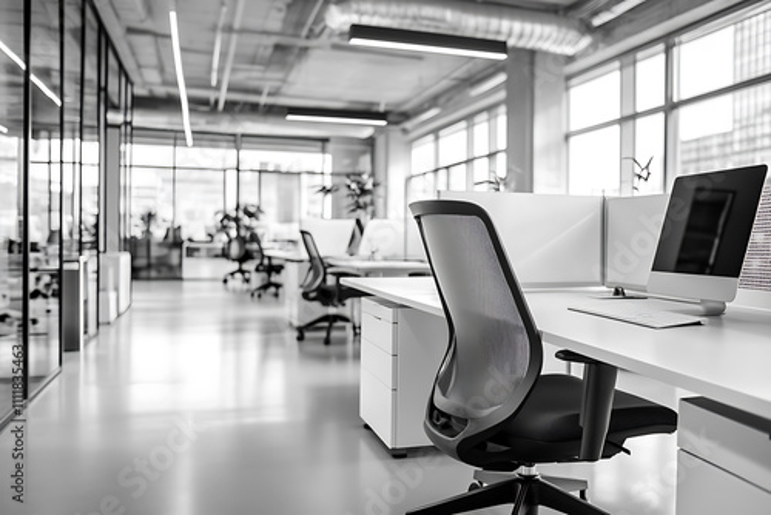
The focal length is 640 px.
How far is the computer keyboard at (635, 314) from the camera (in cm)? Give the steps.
Endpoints: (579, 301), (693, 325)
True span ~ 33.7 cm
Apparent span = sqrt((693 - 579)**2 + (325 - 301)**2) = 116 px
Distance = focal length * true span / apparent span = 640 * 33.7 / 116 = 185.9 cm
